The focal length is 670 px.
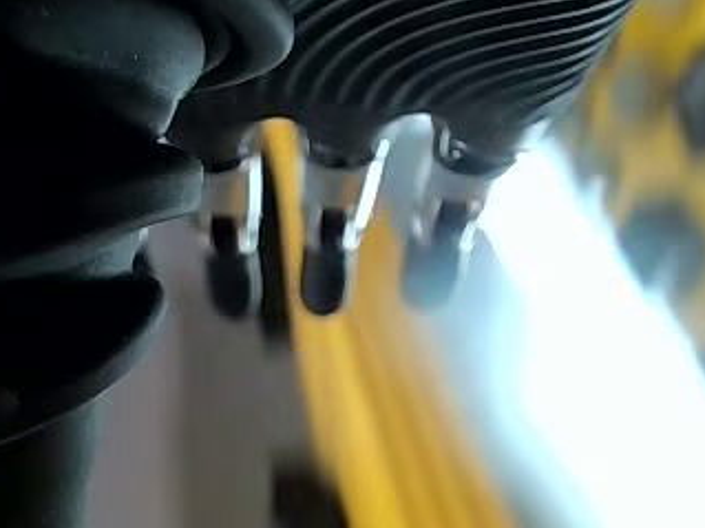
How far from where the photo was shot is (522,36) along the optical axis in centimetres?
9.2

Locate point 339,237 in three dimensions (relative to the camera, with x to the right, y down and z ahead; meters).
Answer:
(-0.003, -0.006, 0.161)

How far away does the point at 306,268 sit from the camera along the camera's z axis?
16.9 cm

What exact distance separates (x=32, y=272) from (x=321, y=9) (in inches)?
1.70

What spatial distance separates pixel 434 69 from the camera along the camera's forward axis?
3.76 inches

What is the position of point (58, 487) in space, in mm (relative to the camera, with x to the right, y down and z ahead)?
(-30, 23, 63)

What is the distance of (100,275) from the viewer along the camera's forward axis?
0.062 meters

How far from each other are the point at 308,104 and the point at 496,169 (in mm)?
48

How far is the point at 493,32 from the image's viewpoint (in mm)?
90

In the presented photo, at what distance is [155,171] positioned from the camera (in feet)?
0.203

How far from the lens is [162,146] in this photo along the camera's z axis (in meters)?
0.063

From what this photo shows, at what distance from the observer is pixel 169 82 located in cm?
6.2

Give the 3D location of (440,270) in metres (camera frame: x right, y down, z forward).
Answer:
(0.020, 0.002, 0.164)

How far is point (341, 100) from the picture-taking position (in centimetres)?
10.1
